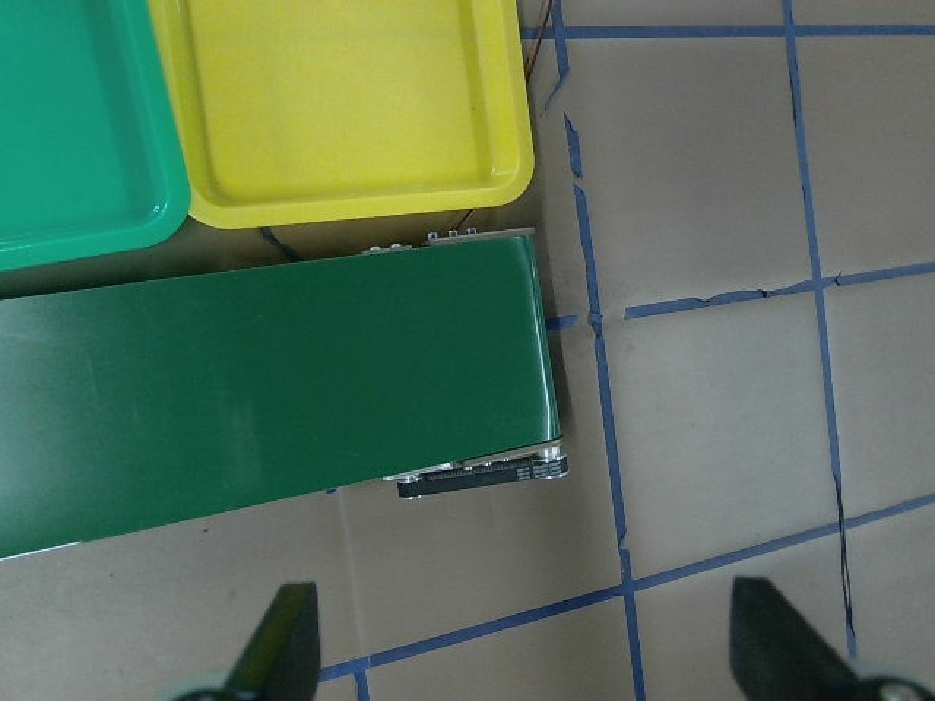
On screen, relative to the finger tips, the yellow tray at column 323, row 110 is higher.
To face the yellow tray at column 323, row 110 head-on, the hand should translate 123 millimetres to the left and 205 millimetres up.
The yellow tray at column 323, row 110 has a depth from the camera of 503 millimetres.
